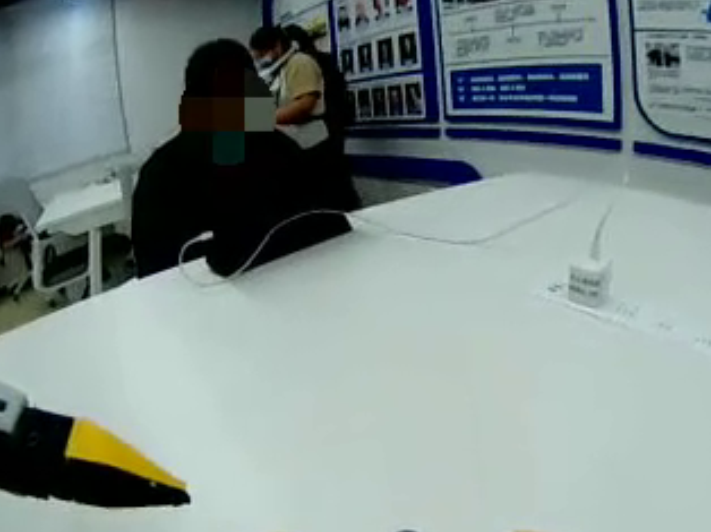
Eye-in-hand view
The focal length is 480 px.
distance camera to point (372, 75): 11.0 ft
point (524, 189) / point (372, 75) distance: 8.9 ft
estimated 3D distance, point (456, 123) to point (632, 496): 9.5 ft
point (424, 121)–point (410, 64) distance: 1.3 ft
point (424, 121) or point (524, 189) nearer camera: point (524, 189)
